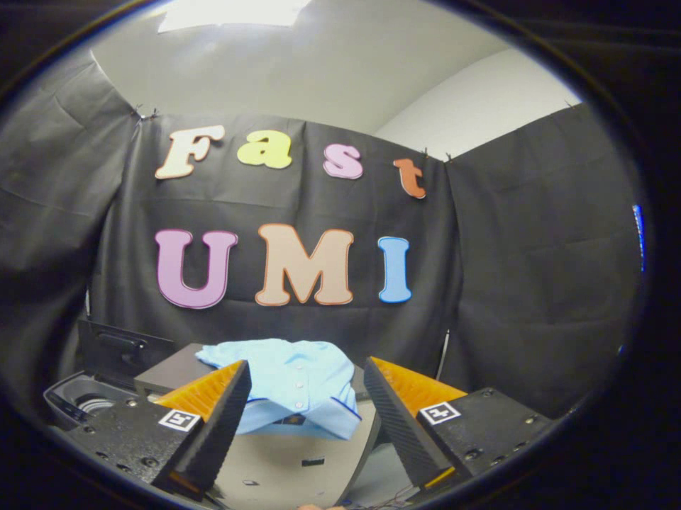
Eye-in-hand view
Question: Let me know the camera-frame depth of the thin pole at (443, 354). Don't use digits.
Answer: Ninety-seven centimetres

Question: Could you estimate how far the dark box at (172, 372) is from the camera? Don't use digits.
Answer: Twenty-five centimetres

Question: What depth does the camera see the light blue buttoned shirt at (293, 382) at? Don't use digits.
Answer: Twenty-six centimetres

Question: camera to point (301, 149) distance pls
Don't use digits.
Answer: Eighty-four centimetres

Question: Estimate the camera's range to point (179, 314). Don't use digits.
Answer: Sixty-one centimetres

